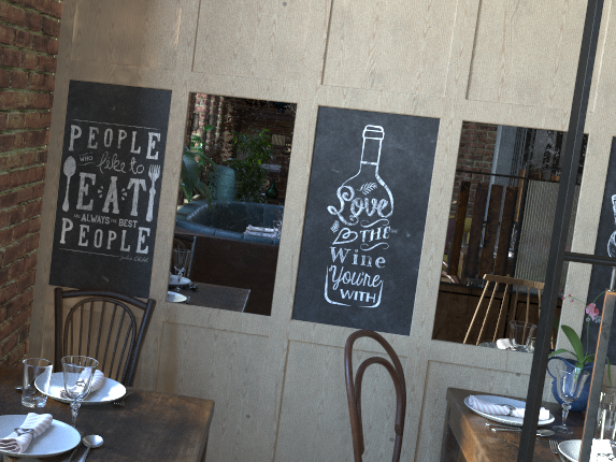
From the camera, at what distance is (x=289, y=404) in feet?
11.5

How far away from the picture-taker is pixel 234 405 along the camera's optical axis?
349cm

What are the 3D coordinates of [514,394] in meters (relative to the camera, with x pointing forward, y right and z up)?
(3.49, 0.70, -0.56)

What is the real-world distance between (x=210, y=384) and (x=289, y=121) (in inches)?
39.1

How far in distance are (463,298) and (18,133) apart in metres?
1.63

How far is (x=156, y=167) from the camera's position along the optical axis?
3.39m

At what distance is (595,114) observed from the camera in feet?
11.1

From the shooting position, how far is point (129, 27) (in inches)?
131

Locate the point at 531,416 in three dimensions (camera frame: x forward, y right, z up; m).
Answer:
(1.68, 0.36, -0.30)

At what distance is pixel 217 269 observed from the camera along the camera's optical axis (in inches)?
135

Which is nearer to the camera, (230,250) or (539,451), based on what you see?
(539,451)

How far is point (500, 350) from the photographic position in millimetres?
3463

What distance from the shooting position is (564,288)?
345cm

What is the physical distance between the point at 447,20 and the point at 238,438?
1650mm

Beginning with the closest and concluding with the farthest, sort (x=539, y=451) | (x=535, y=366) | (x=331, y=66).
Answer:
1. (x=535, y=366)
2. (x=539, y=451)
3. (x=331, y=66)

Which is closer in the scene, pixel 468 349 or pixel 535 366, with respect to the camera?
pixel 535 366

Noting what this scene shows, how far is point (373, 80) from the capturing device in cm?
336

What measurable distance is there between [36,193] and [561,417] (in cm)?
191

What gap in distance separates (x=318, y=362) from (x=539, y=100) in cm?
117

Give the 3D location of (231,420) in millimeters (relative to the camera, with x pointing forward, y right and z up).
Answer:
(3497, -277, -692)

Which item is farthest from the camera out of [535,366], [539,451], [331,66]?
[331,66]

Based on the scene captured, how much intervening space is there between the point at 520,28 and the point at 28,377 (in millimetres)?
1992
